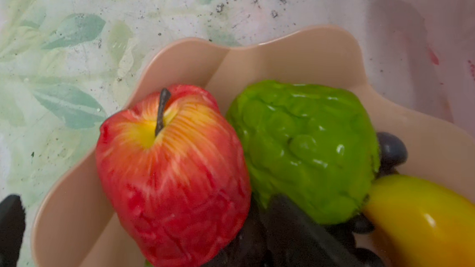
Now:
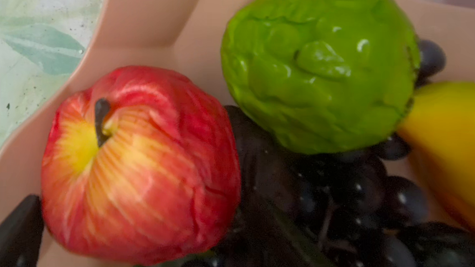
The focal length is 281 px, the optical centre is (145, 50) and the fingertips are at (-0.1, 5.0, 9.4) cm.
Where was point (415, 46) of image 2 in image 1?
[375, 150]
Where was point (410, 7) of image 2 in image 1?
[380, 107]
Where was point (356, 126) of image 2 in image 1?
[325, 207]
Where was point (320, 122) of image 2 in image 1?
[299, 198]
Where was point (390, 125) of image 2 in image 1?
[349, 212]
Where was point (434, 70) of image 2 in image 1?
[398, 162]
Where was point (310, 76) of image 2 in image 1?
[297, 160]
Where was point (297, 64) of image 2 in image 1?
[289, 148]
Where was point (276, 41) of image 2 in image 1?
[275, 125]
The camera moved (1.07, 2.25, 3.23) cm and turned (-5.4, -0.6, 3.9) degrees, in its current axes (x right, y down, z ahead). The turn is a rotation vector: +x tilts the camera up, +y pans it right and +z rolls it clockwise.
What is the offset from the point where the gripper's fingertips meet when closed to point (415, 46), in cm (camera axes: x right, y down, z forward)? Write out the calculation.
Same point in image 1: (375, 150)
Lens distortion: small, but non-square pixels can throw off triangulation
Estimated depth ≈ 10.0 cm
Right of the camera = (x − centre x) × depth ÷ focal length = (415 − 145) × 10.0 ÷ 281 = 9.6 cm
Down from the camera = (y − centre y) × depth ÷ focal length = (46 − 50) × 10.0 ÷ 281 = -0.1 cm
Offset = (right, down, depth) − fingertips = (9.6, -0.1, 10.0) − (-0.1, 5.0, 9.4) = (9.7, -5.1, 0.6) cm
If I closed now, would that point be between the fingertips? no
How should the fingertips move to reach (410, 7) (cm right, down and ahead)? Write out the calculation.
Same point in image 1: (380, 107)
Lens distortion: small, but non-square pixels can throw off triangulation
Estimated depth ≈ 13.8 cm
Right of the camera = (x − centre x) × depth ÷ focal length = (410 − 145) × 13.8 ÷ 281 = 13.0 cm
Down from the camera = (y − centre y) × depth ÷ focal length = (7 − 50) × 13.8 ÷ 281 = -2.1 cm
Offset = (right, down, depth) − fingertips = (13.0, -2.1, 13.8) − (-0.1, 5.0, 9.4) = (13.1, -7.1, 4.4) cm
If I closed now, would that point be between the fingertips? no
